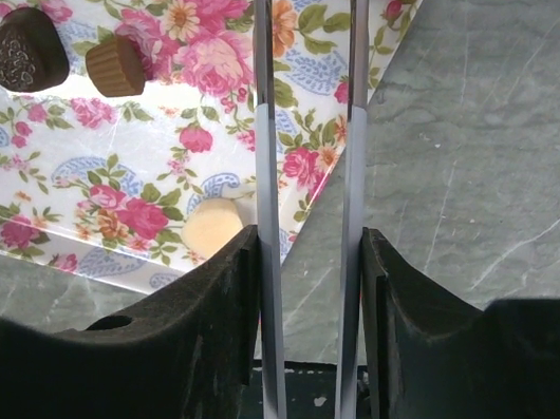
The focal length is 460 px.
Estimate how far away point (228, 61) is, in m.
0.208
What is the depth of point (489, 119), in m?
0.238
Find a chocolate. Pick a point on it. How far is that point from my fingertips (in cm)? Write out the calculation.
Where the fingertips would meet: at (313, 236), depth ≈ 14.9 cm
Chocolate: at (25, 59), depth ≈ 18.5 cm
Forward = object depth − fingertip depth = 18.5 − 14.9 = 3.6 cm
Right of the fingertips ≈ -11.8 cm
Down from the fingertips ≈ -6.7 cm
Total distance = √(forward² + right² + down²) = √(3.6² + (-11.8)² + (-6.7)²) = 14.0 cm
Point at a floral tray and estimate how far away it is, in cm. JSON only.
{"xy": [57, 177], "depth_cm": 23.0}
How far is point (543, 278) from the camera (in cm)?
29.7
